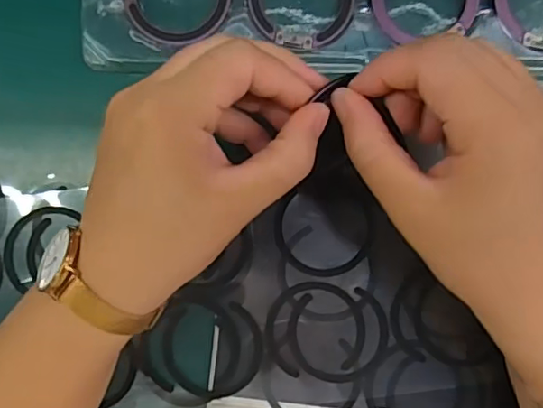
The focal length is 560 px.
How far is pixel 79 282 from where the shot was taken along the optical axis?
8.50 inches

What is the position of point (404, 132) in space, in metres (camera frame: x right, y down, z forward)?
(0.055, -0.030, 0.233)

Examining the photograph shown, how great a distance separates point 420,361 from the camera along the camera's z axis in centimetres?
31.3

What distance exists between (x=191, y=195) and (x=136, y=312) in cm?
5.6

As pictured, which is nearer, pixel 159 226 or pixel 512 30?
pixel 159 226

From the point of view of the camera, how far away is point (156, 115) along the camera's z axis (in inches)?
7.61

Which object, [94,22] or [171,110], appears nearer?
[171,110]

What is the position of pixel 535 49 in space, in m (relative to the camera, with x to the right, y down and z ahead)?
(0.143, -0.084, 0.306)

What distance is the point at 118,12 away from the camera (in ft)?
0.975

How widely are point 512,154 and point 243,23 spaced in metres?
0.167

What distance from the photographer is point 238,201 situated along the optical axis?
21.3cm

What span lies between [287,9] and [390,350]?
0.194 meters

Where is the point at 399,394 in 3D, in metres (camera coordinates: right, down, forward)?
(0.070, 0.104, 0.314)

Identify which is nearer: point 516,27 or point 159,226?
point 159,226

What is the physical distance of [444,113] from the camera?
0.647 ft

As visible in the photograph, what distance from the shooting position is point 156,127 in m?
0.193

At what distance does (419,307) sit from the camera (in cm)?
31.2

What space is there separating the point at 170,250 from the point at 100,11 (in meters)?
0.155

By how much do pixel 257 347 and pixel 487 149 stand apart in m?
0.175

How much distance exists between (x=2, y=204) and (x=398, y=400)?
242 mm

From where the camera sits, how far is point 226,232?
0.717 feet
